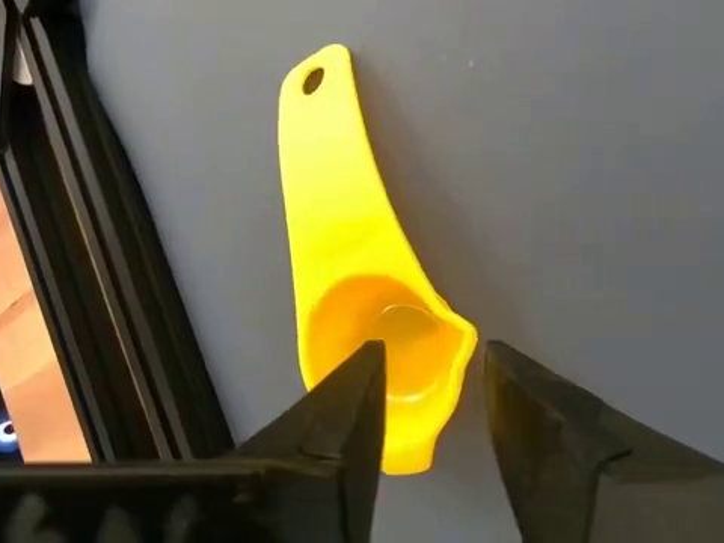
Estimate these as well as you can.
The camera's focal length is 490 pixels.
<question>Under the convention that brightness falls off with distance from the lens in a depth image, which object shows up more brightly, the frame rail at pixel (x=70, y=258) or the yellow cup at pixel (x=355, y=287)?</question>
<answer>The yellow cup</answer>
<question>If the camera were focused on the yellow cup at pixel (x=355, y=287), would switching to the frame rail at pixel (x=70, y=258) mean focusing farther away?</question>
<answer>Yes</answer>
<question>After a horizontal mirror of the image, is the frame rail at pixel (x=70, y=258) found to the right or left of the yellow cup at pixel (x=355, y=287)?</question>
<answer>Right</answer>
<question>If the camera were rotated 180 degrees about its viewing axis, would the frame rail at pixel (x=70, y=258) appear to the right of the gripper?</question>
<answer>Yes</answer>
